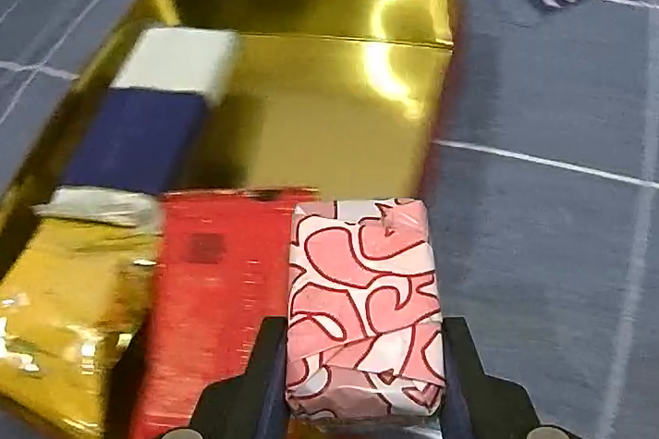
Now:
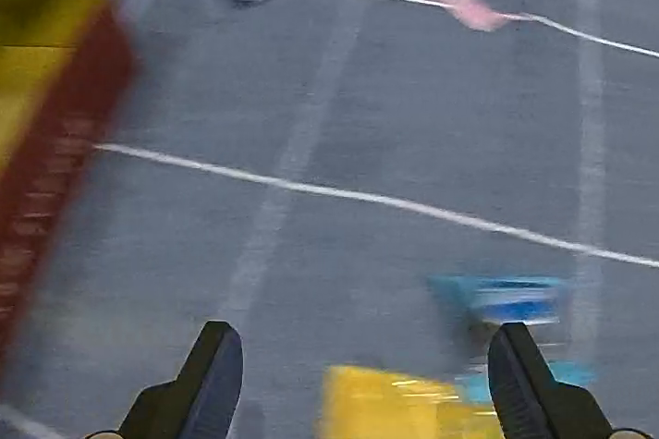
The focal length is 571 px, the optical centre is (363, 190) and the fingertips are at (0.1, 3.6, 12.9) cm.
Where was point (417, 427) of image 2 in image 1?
out of view
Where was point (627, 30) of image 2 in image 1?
out of view
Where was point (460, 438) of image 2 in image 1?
out of view
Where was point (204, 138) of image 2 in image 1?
[552, 137]
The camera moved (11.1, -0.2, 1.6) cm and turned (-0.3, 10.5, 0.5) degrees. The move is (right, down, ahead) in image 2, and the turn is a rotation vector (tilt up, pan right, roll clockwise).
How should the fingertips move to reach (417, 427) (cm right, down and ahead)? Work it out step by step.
In image 1: out of view, so can't triangulate
Estimated depth ≈ 17.1 cm
Right of the camera ≈ 1.7 cm
Down from the camera ≈ 7.6 cm
Offset = (right, down, depth) − fingertips = (1.7, 7.6, 17.1) − (0.1, 3.6, 12.9) = (1.6, 4.0, 4.2) cm
Would closing now pinch that exact spot? no
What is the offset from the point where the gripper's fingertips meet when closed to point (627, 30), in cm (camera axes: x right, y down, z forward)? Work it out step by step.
In image 1: out of view, so can't triangulate
Estimated depth ≈ 28.2 cm
Right of the camera ≈ 14.5 cm
Down from the camera ≈ -8.8 cm
Offset = (right, down, depth) − fingertips = (14.5, -8.8, 28.2) − (0.1, 3.6, 12.9) = (14.4, -12.4, 15.3) cm
Would closing now pinch that exact spot? no
